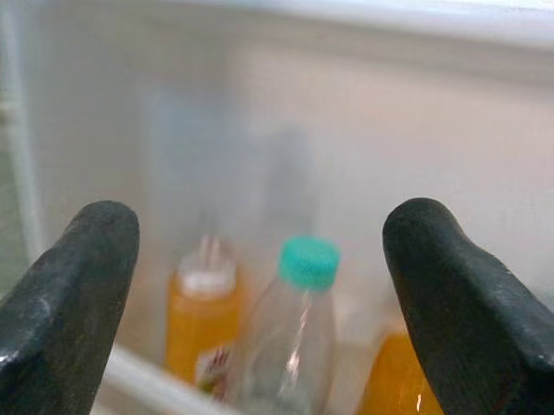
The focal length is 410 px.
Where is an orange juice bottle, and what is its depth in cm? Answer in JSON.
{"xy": [204, 300], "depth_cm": 23.1}
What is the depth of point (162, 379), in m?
0.240
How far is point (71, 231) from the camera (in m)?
0.085
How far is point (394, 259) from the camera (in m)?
0.096
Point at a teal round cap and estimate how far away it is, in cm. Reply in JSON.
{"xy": [310, 260], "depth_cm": 18.9}
